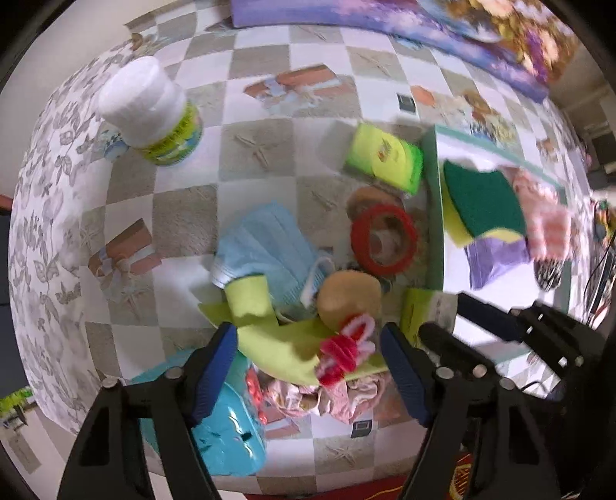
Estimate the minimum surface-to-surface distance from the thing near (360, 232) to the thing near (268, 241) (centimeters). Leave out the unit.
1.9
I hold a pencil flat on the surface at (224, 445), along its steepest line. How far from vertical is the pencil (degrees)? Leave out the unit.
83
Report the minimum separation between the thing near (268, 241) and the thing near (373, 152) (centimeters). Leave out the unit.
5.8
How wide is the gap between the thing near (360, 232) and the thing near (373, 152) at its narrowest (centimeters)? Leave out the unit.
1.3
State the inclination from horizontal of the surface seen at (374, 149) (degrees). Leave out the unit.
2
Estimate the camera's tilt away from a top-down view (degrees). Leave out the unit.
5
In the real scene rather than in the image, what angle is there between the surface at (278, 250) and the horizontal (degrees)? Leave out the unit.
9
